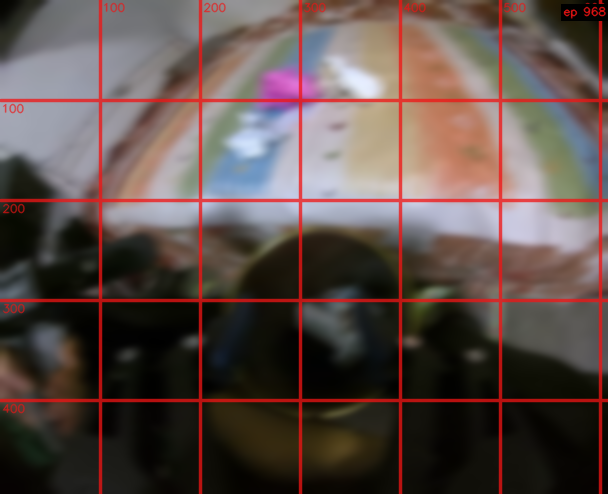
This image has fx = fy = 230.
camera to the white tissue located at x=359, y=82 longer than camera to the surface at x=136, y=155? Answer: no
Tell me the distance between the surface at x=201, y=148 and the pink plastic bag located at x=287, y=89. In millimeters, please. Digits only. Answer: 217
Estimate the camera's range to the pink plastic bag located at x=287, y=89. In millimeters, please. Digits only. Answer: 333
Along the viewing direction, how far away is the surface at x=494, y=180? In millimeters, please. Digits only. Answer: 202
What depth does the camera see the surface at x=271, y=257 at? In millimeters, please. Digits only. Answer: 346
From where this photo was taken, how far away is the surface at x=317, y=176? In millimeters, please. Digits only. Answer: 285
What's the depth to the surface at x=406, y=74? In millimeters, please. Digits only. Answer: 335
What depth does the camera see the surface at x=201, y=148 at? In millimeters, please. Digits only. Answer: 428
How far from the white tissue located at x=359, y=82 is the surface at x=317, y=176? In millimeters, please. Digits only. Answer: 188
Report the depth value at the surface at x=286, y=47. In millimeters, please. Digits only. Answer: 599
